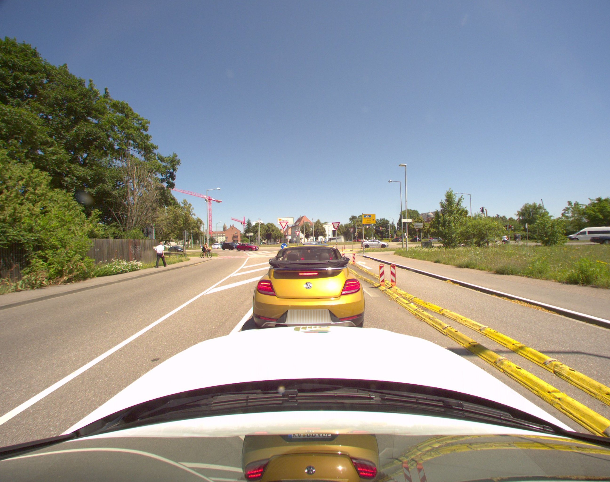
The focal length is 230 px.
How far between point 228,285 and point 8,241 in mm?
8229

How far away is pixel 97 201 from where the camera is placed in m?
17.7

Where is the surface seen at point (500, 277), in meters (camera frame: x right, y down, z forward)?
(6.60, 1.28, 7.86)

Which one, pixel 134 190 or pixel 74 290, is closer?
pixel 74 290

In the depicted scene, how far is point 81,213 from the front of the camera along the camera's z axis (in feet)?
44.1

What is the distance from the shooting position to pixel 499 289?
629cm

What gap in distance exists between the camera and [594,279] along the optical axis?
607cm

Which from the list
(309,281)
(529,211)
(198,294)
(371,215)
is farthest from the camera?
(529,211)

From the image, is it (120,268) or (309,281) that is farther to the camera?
(120,268)

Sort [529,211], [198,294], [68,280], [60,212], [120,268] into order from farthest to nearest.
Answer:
[529,211] → [120,268] → [60,212] → [68,280] → [198,294]

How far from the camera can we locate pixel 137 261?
627 inches

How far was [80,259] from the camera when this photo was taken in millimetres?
10241

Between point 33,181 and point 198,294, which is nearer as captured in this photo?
point 198,294

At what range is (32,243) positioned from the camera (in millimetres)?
9122

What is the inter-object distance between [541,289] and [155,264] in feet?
68.2

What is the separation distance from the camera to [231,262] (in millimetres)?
19330

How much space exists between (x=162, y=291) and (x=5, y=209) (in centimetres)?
992

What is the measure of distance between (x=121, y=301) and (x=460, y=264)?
13.3 meters

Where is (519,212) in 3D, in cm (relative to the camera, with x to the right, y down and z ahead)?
(6770, -878, 7365)

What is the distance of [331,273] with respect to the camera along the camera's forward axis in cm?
360

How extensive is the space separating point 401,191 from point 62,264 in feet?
111

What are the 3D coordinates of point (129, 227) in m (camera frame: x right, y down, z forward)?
(-13.45, -0.91, 17.10)

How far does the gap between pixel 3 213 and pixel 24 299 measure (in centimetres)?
577
